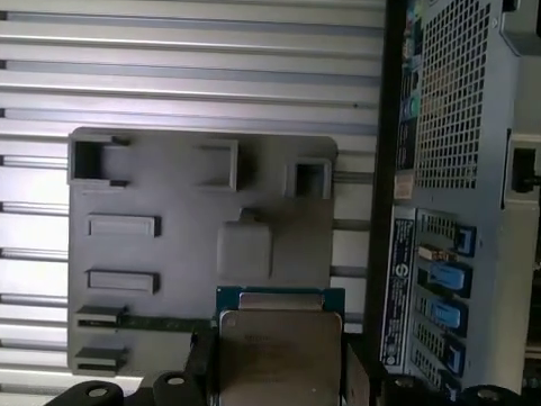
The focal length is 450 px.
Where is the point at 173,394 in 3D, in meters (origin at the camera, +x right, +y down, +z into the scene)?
(-0.023, 0.046, 0.104)

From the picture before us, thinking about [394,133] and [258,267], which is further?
[394,133]

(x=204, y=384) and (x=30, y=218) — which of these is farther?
(x=30, y=218)

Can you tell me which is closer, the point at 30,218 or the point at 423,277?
the point at 423,277

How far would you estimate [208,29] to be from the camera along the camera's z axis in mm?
363

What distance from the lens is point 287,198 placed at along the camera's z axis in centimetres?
36.6

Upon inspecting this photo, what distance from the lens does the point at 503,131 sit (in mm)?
206

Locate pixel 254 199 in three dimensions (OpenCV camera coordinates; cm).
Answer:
(-1.3, -0.3, 36.4)

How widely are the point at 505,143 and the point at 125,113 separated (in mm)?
280

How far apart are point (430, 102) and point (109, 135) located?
0.744 ft

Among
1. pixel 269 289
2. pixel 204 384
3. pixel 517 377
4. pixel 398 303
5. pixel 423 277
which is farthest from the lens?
pixel 398 303

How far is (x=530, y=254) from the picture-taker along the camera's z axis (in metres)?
0.204

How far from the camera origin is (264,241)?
8.95 inches

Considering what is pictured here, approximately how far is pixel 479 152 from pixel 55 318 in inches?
13.64

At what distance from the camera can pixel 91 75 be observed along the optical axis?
1.187ft

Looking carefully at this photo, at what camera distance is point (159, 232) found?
0.362 metres

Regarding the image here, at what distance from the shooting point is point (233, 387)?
0.155m

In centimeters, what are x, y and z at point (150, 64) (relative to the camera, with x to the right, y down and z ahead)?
(-9.9, -11.4, 36.3)

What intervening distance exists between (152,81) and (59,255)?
0.549 ft

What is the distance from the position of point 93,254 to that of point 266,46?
222 millimetres

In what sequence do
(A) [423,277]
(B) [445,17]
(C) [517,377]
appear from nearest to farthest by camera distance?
1. (C) [517,377]
2. (B) [445,17]
3. (A) [423,277]

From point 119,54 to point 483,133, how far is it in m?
0.281

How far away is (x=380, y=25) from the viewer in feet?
1.204
